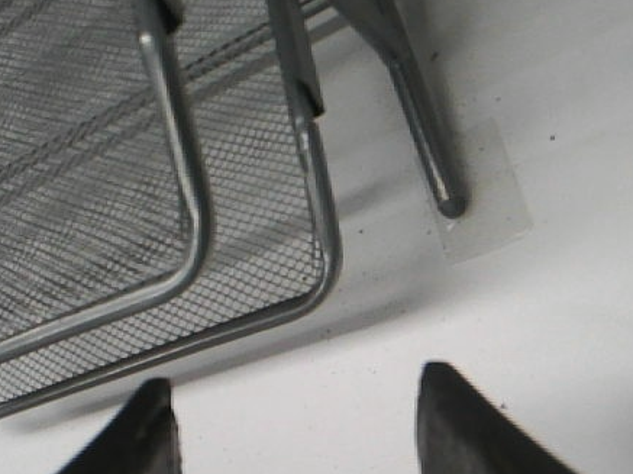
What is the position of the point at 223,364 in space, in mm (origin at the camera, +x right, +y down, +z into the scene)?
(-37, 51, 285)

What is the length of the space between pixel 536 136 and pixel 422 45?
5.6 centimetres

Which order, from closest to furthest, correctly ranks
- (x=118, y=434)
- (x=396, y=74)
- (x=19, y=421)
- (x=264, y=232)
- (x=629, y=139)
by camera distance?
(x=118, y=434) < (x=629, y=139) < (x=396, y=74) < (x=264, y=232) < (x=19, y=421)

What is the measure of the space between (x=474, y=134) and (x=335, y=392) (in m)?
0.103

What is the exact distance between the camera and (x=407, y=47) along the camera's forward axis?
249 millimetres

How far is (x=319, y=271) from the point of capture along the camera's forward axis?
0.692 ft

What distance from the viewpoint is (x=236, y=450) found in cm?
27.6

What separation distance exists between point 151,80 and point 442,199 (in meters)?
0.120

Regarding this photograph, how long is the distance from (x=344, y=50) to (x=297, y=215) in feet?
0.219

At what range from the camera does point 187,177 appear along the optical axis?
15.3 centimetres

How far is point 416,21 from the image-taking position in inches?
10.34

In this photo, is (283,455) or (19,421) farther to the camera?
(19,421)

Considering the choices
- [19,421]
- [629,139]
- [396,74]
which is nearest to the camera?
[629,139]

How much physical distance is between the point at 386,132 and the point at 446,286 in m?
0.061

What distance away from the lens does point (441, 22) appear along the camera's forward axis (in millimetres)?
257

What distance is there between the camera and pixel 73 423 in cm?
32.6

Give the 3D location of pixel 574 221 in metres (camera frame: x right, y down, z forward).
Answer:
(0.079, -0.005, 0.224)

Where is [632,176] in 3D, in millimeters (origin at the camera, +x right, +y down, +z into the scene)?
(94, -18, 217)

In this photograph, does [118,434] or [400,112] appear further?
[400,112]

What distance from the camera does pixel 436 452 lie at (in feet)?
0.329

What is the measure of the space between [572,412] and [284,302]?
0.300 ft

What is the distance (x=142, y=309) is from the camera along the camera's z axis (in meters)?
0.175

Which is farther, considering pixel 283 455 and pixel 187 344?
pixel 283 455
